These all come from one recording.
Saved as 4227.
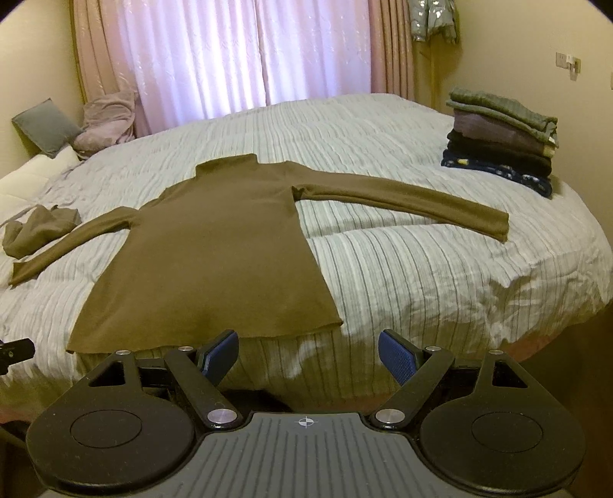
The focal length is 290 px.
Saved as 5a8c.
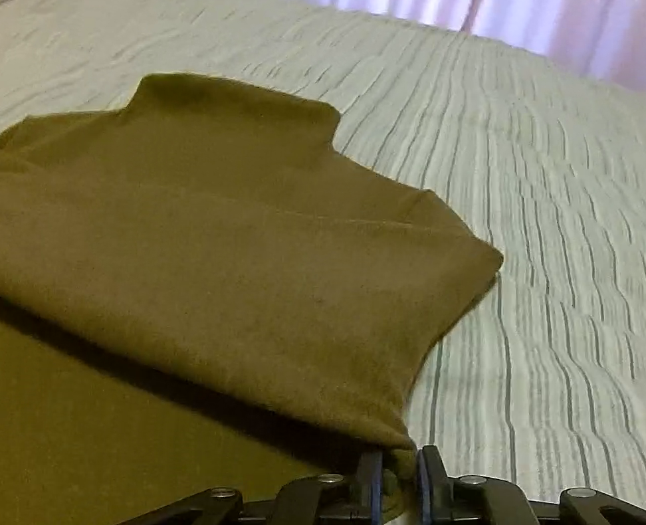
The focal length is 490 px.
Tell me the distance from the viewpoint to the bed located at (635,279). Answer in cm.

28.9 centimeters

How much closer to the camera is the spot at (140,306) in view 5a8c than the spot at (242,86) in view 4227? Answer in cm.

158.2 centimeters

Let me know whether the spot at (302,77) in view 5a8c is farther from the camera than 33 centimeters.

yes

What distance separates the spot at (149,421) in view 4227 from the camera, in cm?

5.1 centimeters

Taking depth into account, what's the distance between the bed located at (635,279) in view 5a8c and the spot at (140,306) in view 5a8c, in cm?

30.2 centimeters

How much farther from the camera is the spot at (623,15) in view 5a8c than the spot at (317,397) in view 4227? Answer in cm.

96.6 centimeters

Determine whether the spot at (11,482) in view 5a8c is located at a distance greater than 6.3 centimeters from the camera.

yes

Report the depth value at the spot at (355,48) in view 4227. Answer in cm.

163.1 centimeters

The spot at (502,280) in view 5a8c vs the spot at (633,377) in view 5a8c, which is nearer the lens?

the spot at (633,377) in view 5a8c

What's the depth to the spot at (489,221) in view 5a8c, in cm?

31.7 centimeters

